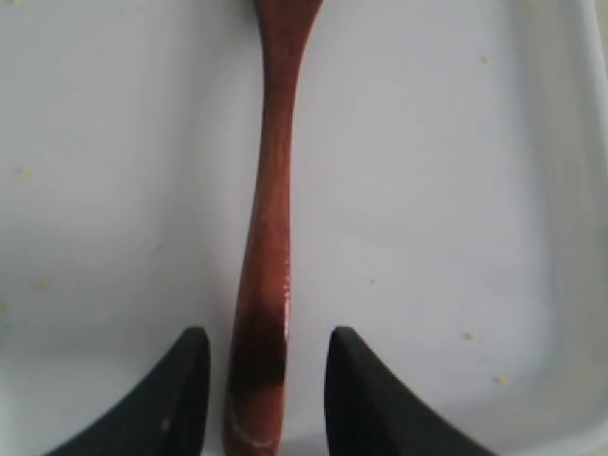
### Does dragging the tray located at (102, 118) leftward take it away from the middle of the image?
Yes.

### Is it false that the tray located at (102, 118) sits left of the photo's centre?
No.

